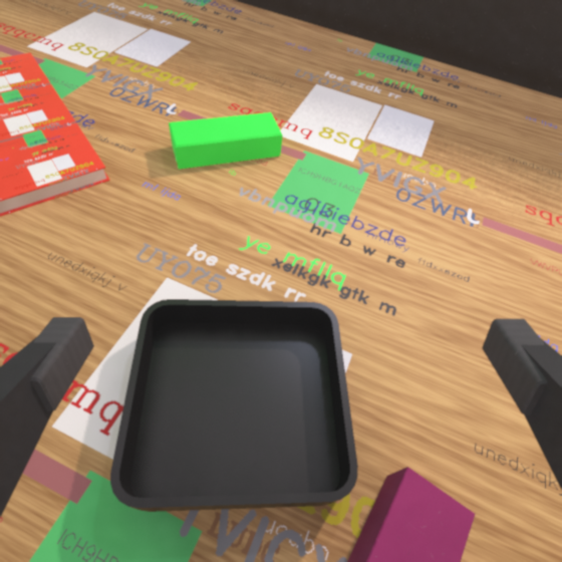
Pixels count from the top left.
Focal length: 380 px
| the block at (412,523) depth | 0.146 m |
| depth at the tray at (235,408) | 0.188 m |
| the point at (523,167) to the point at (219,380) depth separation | 0.136 m |
